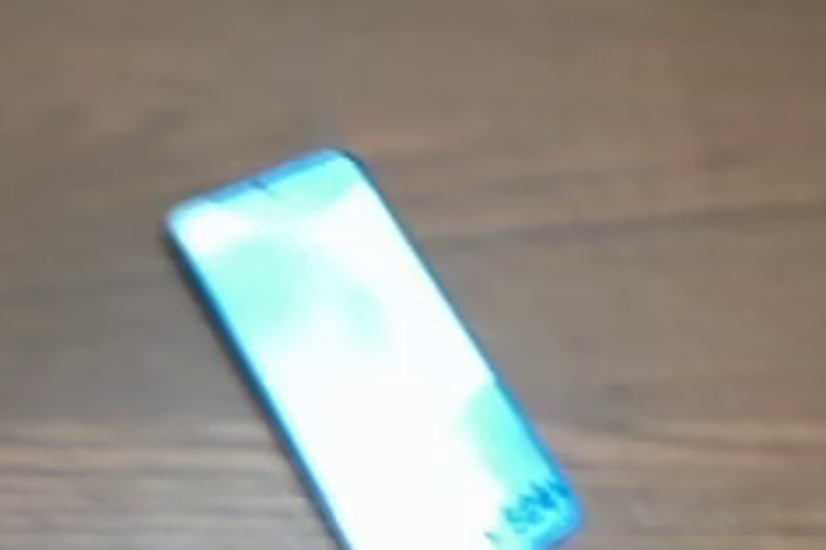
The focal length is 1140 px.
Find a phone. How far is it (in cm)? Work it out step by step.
Pixel: (428, 471)
Endpoints: (284, 430), (459, 320)
Size in the image = √((459 - 284)² + (430 - 320)²) = 207 px
Physical size ≈ 7.2 cm
Depth = focal length × physical size / size in the image = 1140 × 7.2 / 207 = 39.7 cm
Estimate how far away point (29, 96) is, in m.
0.403
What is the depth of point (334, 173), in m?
0.411
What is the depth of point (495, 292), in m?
0.417
